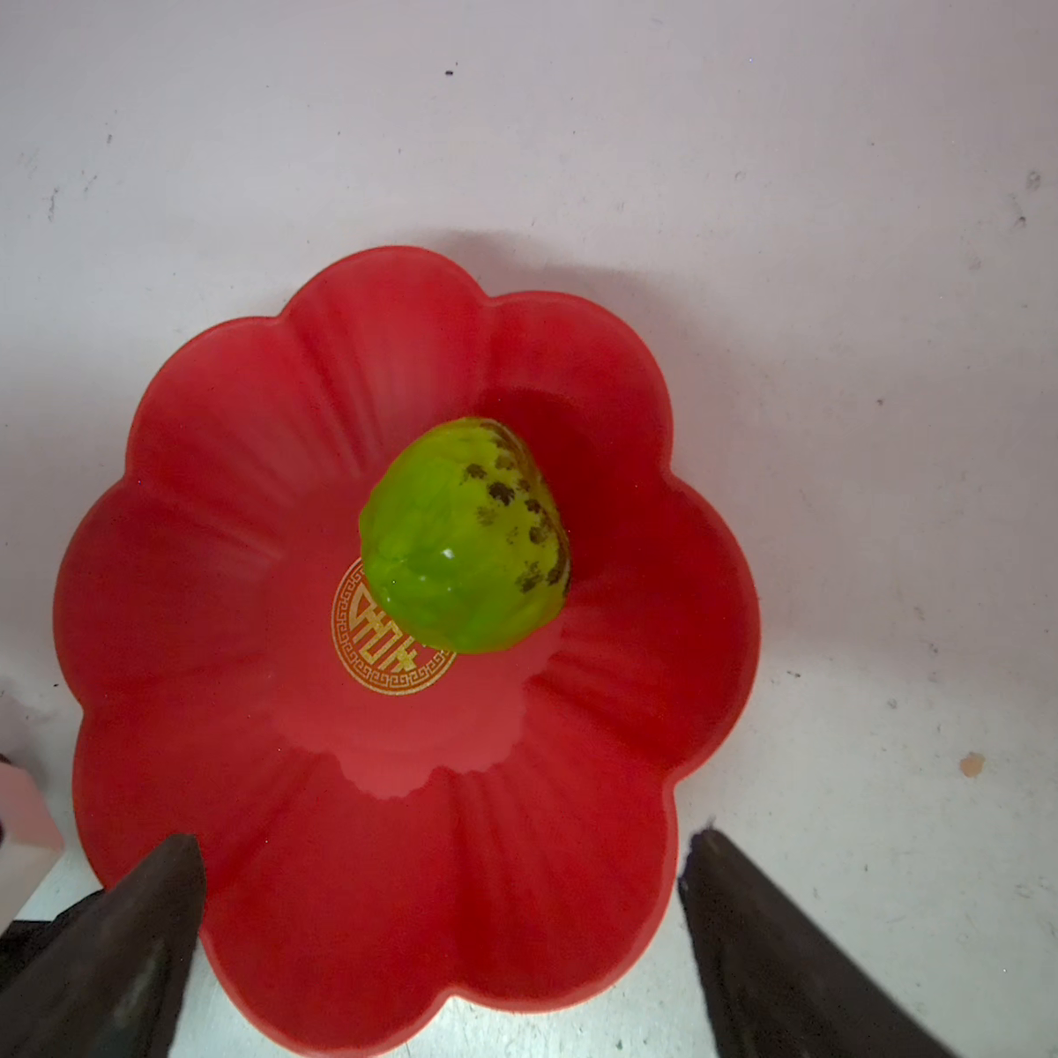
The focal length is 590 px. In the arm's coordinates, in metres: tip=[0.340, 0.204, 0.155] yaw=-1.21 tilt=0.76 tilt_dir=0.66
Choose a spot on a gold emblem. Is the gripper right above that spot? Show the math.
Gold emblem: pixel (380, 655)
Where the gripper would land: (534, 763)
Gap right in the image ≈ -0.064 m
Gap up in the image ≈ 0.038 m
Image right, in the arm's axes = (cos(yaw), sin(yaw)) = (cos(-1.21), sin(-1.21)) = (0.353, -0.936)
Image up, in the arm's axes = (-sin(yaw), cos(yaw)) = (0.936, 0.353)
Move = gap right × image right + gap up × image up = -0.064 × (0.353, -0.936) + 0.038 × (0.936, 0.353) = (0.013, 0.073) m
Target = tip + move = (0.340, 0.204) + (0.013, 0.073) = (0.353, 0.277) m
Length of the move = √(0.013² + 0.073²) = 0.074 m
Lined up (within 0.02 m)? 0.074 ≥ 0.02, so no
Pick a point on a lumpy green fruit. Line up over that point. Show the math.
Lumpy green fruit: pixel (464, 536)
Where the gripper would land: (534, 763)
Gap right in the image ≈ -0.009 m
Gap up in the image ≈ 0.066 m
Image right, in the arm's axes = (cos(yaw), sin(yaw)) = (cos(-1.21), sin(-1.21)) = (0.353, -0.936)
Image up, in the arm's axes = (-sin(yaw), cos(yaw)) = (0.936, 0.353)
Move = gap right × image right + gap up × image up = -0.009 × (0.353, -0.936) + 0.066 × (0.936, 0.353) = (0.059, 0.032) m
Target = tip + move = (0.340, 0.204) + (0.059, 0.032) = (0.399, 0.236) m
Length of the move = √(0.059² + 0.032²) = 0.067 m
Already lined up (within 0.02 m)? 0.067 ≥ 0.02, so no
